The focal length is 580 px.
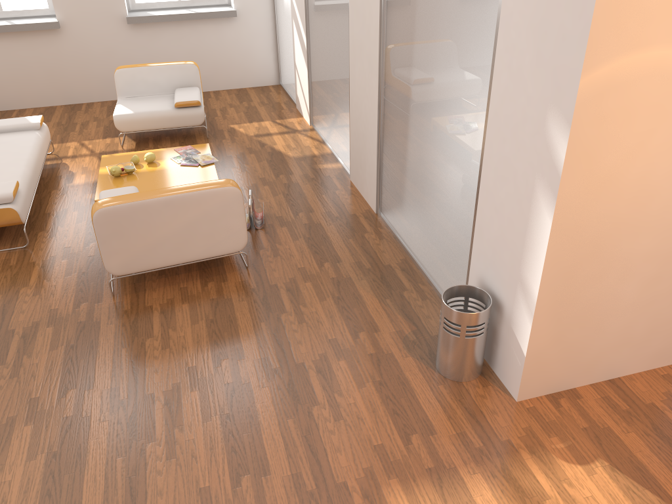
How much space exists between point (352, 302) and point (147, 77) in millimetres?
4111

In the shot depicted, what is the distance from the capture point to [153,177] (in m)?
5.03

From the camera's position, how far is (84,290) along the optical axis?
3.84 m

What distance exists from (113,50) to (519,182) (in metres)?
6.30

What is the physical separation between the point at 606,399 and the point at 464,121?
5.21 feet

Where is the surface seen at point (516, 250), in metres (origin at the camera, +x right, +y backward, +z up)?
(0.84, -2.70, 0.01)

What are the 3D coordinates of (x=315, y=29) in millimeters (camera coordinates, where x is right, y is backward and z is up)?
(-196, -5692, 2179)

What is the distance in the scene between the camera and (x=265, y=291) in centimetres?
380

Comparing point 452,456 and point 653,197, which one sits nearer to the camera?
point 653,197

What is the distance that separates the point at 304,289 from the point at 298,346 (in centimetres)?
57

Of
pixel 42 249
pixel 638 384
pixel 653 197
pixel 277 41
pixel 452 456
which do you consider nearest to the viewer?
pixel 653 197

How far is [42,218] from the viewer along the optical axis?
4.73 metres

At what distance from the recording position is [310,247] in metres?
4.27

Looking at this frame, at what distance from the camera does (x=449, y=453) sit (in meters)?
2.66

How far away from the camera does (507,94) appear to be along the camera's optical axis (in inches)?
101

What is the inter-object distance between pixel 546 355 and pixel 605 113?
1191 millimetres

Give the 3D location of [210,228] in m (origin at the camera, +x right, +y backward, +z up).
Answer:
(-0.80, -3.74, 0.15)

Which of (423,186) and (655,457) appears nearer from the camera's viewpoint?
(655,457)

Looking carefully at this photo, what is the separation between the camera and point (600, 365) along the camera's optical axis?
2968mm

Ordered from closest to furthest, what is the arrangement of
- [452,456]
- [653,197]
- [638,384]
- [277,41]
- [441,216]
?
[653,197] → [452,456] → [638,384] → [441,216] → [277,41]

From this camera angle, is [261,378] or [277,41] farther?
[277,41]

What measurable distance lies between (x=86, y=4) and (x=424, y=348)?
6130mm

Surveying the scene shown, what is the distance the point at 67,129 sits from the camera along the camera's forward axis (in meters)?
6.60
